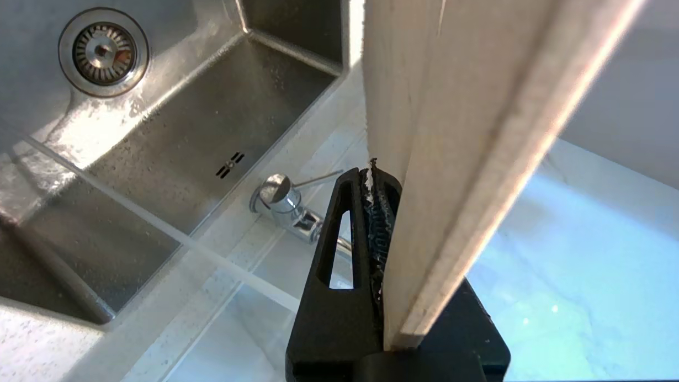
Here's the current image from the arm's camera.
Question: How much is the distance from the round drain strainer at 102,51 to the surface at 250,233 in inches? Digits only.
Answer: 12.6

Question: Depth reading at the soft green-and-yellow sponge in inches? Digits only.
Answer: No soft green-and-yellow sponge visible.

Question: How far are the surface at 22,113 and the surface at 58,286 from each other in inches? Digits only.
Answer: 8.3

